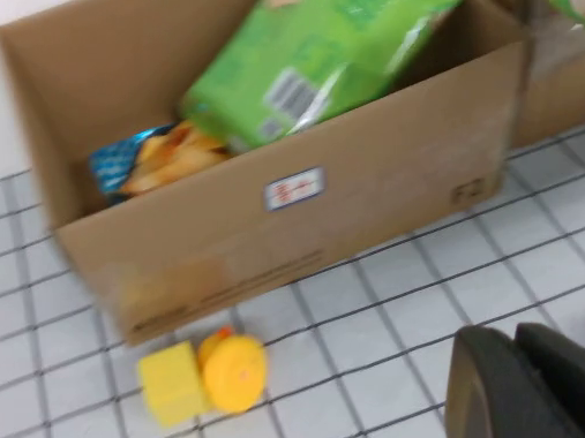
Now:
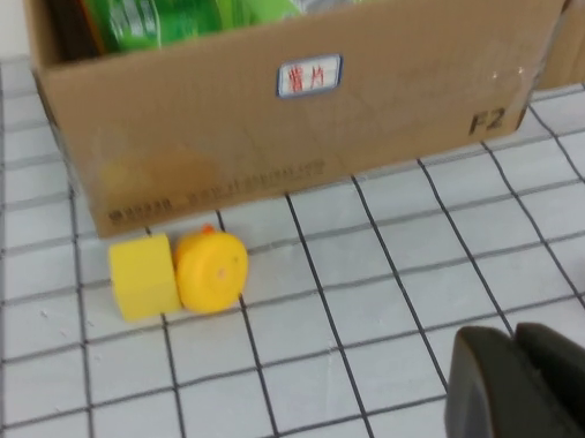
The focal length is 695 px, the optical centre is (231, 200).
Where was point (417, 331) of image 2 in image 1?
[431, 407]
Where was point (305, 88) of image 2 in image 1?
[291, 198]
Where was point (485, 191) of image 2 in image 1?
[476, 259]
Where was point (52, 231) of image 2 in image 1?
[83, 345]
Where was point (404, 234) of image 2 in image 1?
[407, 308]
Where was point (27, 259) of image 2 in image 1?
[63, 376]
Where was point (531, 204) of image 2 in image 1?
[521, 265]
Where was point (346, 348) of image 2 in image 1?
[369, 432]
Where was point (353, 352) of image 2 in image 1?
[376, 435]
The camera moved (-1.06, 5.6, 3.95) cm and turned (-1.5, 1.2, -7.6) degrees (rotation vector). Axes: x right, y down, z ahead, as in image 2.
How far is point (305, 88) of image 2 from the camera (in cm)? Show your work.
Same point in image 1: (291, 198)
Lens distortion: small
With the camera's turn undone = (291, 198) rotated by (1.5, -1.2, 7.6) degrees = (277, 187)
Shift in y = 187 - 88 = 99 px
Pixels from centre = 187 - 200 = -13 px
Depth = (focal length · move down - pixels from centre · move ahead) / shift = (695 · 5.6 - (-13) · 3.95) / 99 = (3892 - (-51.35)) / 99 = 3943.35 / 99 = 39.8 cm
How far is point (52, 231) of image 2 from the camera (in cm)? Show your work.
Same point in image 1: (83, 345)
Lens distortion: small
With the camera's turn undone = (83, 345) rotated by (1.5, -1.2, 7.6) degrees = (52, 305)
Shift in y = 305 - 231 = 74 px
Pixels from centre = 305 - 200 = 105 px
Depth = (focal length · move down - pixels from centre · move ahead) / shift = (695 · 5.6 - 105 · 3.95) / 74 = (3892 - 414.75) / 74 = 3477.25 / 74 = 47.0 cm
